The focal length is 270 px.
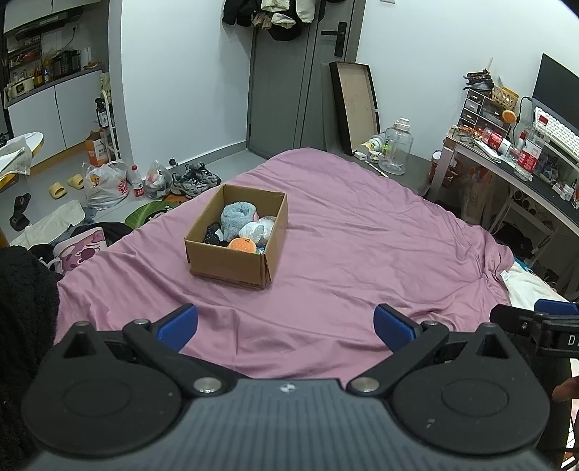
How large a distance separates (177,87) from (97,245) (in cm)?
99.5

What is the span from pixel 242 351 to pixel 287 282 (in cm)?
16.8

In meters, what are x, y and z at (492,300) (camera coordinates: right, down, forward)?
(0.498, 0.143, 0.499)

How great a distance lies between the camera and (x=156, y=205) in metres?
1.392

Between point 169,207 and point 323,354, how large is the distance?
4.179ft

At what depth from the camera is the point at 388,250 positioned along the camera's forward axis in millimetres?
606

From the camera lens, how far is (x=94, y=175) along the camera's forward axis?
119.3 centimetres

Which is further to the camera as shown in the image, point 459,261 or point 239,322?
point 459,261

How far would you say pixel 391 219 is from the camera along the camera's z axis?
2.326ft

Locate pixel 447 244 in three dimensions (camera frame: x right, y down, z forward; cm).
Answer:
(44.6, 0.7, 64.8)

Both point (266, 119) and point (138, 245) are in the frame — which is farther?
point (266, 119)

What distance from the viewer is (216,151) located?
180.7cm

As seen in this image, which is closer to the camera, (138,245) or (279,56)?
(138,245)

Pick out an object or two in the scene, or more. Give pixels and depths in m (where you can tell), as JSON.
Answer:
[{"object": "open cardboard box", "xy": [232, 262], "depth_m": 0.470}, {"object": "water jug", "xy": [397, 148]}, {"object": "purple bed sheet", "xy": [362, 246], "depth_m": 0.612}, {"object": "desk", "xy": [514, 170]}]

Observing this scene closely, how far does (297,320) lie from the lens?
456mm

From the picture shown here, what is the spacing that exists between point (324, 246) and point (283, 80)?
1.391m

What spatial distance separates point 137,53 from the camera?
0.987m

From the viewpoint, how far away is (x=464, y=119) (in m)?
0.848
